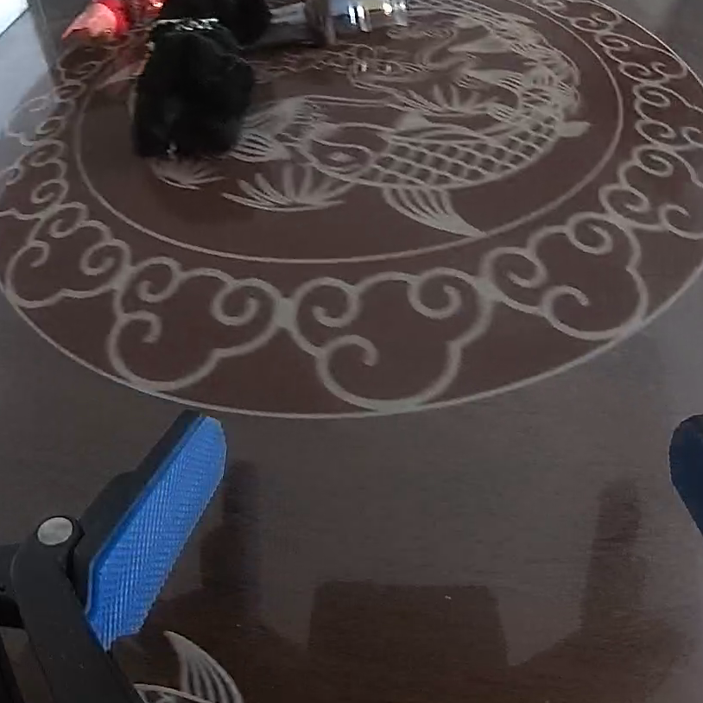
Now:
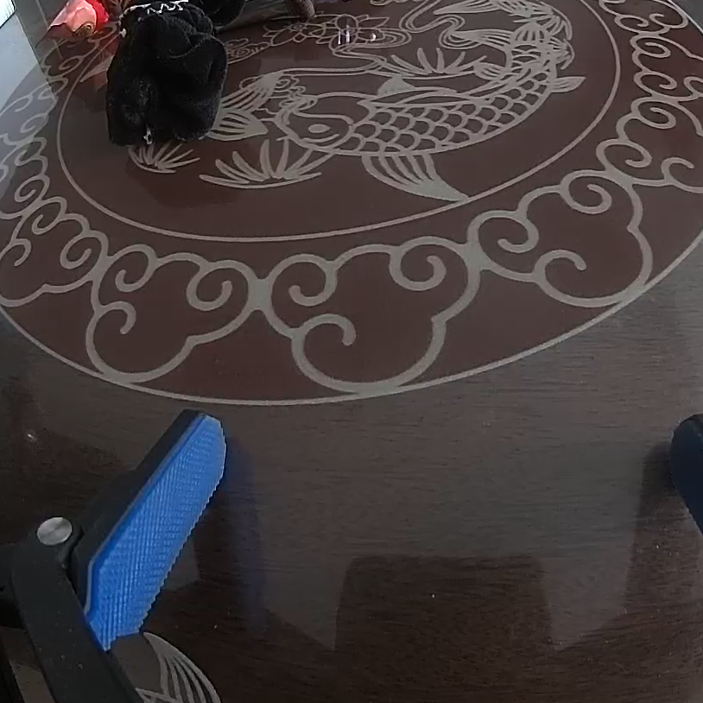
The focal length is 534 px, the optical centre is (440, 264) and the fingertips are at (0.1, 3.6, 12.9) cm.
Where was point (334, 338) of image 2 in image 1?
[357, 358]
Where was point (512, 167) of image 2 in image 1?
[522, 206]
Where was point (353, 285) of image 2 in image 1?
[375, 309]
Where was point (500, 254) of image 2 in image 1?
[511, 287]
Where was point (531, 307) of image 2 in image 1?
[539, 338]
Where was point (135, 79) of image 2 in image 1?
[164, 95]
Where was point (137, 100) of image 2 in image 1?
[164, 116]
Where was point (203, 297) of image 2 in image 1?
[228, 312]
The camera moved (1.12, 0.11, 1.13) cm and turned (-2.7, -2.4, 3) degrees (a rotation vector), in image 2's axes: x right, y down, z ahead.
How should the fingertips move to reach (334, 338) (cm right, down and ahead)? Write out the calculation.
Same point in image 1: (357, 358)
Lens distortion: small
Corrected for the turn = (357, 358) rotated by (2.7, 2.4, -3) degrees = (385, 335)
Parallax in x = 385 − 334 = 51 px
Pixels from centre = 385 − 440 = -55 px
Depth = (focal length × move right − pixels from centre × move ahead) ÷ parallax = (534 × 1.12 − (-55) × 1.13) ÷ 51 = (598.08 − (-62.15)) ÷ 51 = 660.23 ÷ 51 = 12.9 cm
Right of the camera = (x − centre x) × depth ÷ focal length = (334 − 440) × 12.9 ÷ 534 = -2.6 cm
Down from the camera = (y − centre y) × depth ÷ focal length = (338 − 264) × 12.9 ÷ 534 = 1.8 cm
From the fingertips = (right, down, depth) − fingertips = (-2.6, 1.8, 12.9) − (0.1, 3.6, 12.9) = (-2.7, -1.8, 0.0) cm
Would closing now pinch that exact spot? maybe
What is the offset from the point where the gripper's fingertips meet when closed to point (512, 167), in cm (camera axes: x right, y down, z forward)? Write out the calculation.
Same point in image 1: (522, 206)
Lens distortion: small
Corrected for the turn = (522, 206) rotated by (2.7, 2.4, -3) degrees = (542, 175)
Parallax in x = 542 − 512 = 30 px
Pixels from centre = 542 − 440 = 102 px
Depth = (focal length × move right − pixels from centre × move ahead) ÷ parallax = (534 × 1.12 − 102 × 1.13) ÷ 30 = (598.08 − 115.26) ÷ 30 = 482.82 ÷ 30 = 16.1 cm
Right of the camera = (x − centre x) × depth ÷ focal length = (512 − 440) × 16.1 ÷ 534 = 2.2 cm
Down from the camera = (y − centre y) × depth ÷ focal length = (167 − 264) × 16.1 ÷ 534 = -2.9 cm
From the fingertips = (right, down, depth) − fingertips = (2.2, -2.9, 16.1) − (0.1, 3.6, 12.9) = (2.1, -6.5, 3.2) cm
Would closing now pinch that exact spot? no
